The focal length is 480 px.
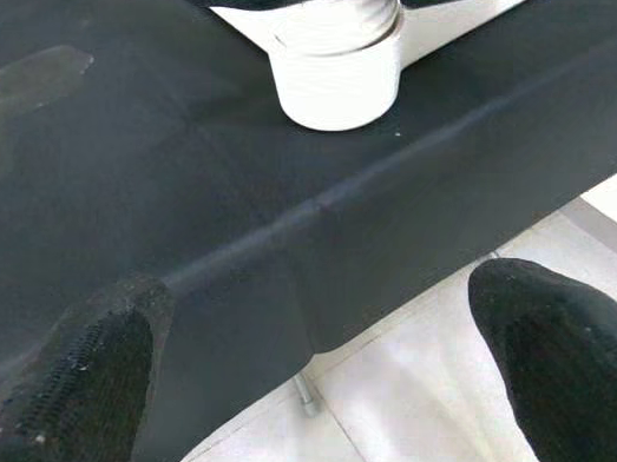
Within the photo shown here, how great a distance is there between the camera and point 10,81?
0.368 m

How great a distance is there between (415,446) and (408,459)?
0.024 meters

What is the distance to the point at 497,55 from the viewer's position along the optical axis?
32.1 cm

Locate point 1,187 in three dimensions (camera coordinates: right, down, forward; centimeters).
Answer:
(-19.6, -2.8, 29.7)

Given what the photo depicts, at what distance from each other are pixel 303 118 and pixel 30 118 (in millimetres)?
203

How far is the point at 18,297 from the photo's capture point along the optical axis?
24.8cm

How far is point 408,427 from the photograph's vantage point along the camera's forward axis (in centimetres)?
82.5

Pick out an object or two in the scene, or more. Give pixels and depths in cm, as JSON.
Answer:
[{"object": "matt black cloth", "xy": [145, 206], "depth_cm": 27.8}]

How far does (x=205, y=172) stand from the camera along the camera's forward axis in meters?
0.290

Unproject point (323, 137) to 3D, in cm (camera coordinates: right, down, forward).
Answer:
(0.9, -5.7, 29.5)

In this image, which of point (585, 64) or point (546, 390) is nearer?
point (546, 390)

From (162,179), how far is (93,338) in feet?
0.761

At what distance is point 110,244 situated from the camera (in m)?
0.265

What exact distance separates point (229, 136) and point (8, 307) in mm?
159

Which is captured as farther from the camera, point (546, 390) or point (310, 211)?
point (310, 211)

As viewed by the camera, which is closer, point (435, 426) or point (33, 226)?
point (33, 226)

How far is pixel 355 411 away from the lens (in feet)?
2.784

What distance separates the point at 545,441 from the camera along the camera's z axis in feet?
0.261
